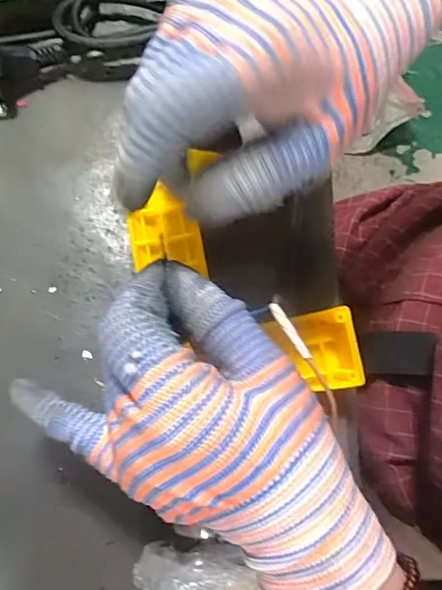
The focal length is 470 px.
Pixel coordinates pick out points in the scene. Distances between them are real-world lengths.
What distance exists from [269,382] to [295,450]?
25 millimetres

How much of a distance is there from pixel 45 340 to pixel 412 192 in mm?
374

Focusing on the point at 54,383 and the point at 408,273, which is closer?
the point at 54,383

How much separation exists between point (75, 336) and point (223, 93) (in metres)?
0.170

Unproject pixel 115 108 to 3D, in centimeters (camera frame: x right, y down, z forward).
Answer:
(-7.0, -12.3, 31.2)

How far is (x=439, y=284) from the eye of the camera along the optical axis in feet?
1.106

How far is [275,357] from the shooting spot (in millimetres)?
176

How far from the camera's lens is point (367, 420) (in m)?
0.340

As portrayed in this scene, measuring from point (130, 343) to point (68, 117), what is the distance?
0.714 feet

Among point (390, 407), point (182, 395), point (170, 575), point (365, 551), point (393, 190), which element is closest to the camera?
point (182, 395)

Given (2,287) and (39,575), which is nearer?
(39,575)

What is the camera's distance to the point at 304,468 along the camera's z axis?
0.531ft

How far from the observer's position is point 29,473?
0.248 m

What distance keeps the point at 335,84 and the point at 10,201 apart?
8.28 inches

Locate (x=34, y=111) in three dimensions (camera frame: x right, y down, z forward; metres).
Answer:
(-0.125, -0.122, 0.308)

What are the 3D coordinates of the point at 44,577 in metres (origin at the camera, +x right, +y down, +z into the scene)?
(-0.094, 0.151, 0.236)

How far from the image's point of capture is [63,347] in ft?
0.879

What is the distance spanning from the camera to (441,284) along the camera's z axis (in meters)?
0.336

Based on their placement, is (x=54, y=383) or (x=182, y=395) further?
(x=54, y=383)

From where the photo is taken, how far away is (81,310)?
0.902 feet

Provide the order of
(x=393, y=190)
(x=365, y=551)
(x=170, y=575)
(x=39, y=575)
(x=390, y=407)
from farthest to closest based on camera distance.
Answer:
(x=393, y=190)
(x=390, y=407)
(x=39, y=575)
(x=170, y=575)
(x=365, y=551)

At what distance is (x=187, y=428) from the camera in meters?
0.146

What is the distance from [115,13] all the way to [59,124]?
95 mm
